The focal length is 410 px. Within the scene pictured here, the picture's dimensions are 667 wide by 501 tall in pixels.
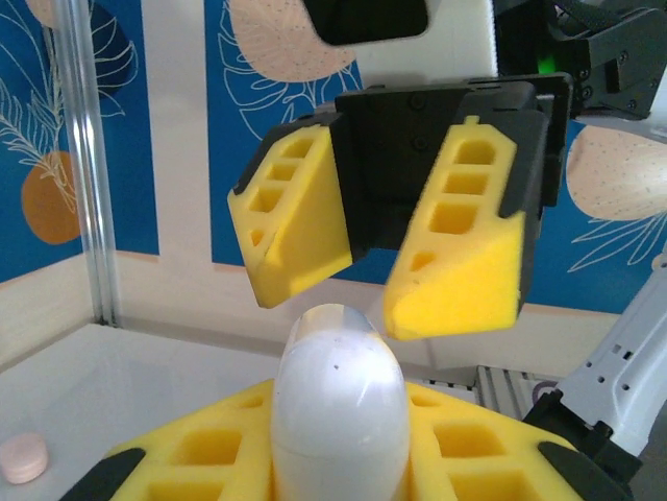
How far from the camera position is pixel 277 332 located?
77.6 cm

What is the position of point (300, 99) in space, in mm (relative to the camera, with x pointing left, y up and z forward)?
(53, 238, 650)

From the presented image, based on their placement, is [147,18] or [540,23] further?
[147,18]

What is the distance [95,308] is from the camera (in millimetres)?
818

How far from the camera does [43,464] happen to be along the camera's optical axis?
1.469ft

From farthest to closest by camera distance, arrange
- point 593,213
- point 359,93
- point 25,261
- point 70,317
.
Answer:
point 70,317 → point 25,261 → point 593,213 → point 359,93

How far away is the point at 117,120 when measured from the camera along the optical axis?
72.8cm

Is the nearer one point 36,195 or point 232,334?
point 36,195

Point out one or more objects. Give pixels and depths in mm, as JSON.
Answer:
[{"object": "white pebble-shaped charging case", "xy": [336, 386], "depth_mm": 56}]

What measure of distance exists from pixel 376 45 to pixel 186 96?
627 millimetres

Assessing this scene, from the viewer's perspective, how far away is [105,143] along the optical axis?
747 mm

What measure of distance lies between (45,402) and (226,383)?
0.243m

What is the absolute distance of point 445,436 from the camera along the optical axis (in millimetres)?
69

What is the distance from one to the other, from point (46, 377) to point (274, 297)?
26.33 inches

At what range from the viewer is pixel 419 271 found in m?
0.094

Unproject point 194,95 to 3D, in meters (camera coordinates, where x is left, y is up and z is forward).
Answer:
(0.235, 0.260, 0.686)

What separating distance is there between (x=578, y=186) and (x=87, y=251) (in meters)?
0.858

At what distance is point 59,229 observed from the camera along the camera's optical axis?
2.374 ft
